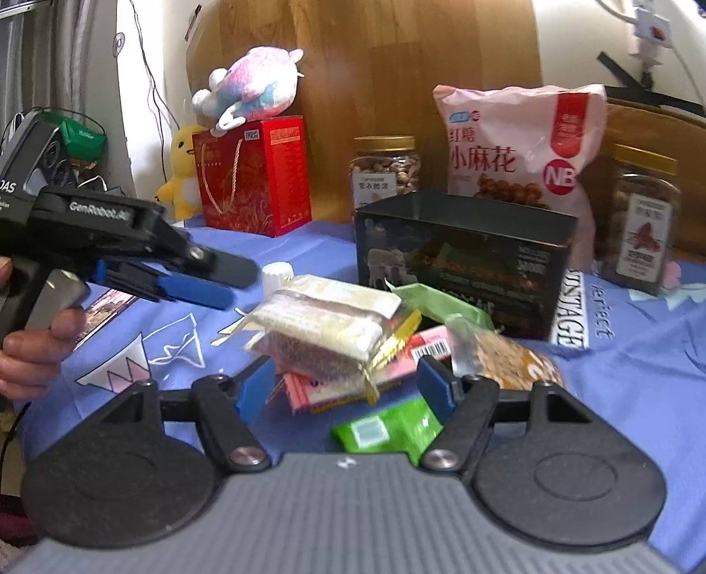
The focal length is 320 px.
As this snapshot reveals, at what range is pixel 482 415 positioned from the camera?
7.0 centimetres

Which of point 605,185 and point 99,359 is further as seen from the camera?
point 605,185

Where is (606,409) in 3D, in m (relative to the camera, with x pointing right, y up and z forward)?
(0.176, -0.085, 0.154)

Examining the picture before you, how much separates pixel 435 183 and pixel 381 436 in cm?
42.2

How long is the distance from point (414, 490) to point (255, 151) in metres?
0.525

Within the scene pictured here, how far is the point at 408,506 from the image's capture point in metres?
0.044

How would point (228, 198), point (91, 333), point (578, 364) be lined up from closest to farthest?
point (578, 364) < point (91, 333) < point (228, 198)

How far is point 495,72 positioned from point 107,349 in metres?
0.597

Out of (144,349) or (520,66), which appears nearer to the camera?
(144,349)

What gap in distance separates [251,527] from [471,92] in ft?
1.592

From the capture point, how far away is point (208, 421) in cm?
6.7

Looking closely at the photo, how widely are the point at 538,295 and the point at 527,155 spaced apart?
208mm

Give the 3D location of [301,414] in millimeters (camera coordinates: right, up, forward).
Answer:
(-28, -87, 202)

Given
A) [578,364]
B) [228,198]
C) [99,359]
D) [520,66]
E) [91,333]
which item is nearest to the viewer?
[578,364]

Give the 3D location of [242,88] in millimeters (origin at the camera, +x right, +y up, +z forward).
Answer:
(-157, 299, 429)

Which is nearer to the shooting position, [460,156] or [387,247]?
[387,247]

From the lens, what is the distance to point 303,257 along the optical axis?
1.444ft

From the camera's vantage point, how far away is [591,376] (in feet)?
0.595

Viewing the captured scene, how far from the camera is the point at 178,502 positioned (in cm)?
4.0

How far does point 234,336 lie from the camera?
0.288 meters

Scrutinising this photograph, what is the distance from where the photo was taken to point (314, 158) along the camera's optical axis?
59.0 cm

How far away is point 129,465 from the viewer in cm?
4.5

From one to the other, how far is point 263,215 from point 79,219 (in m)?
0.440
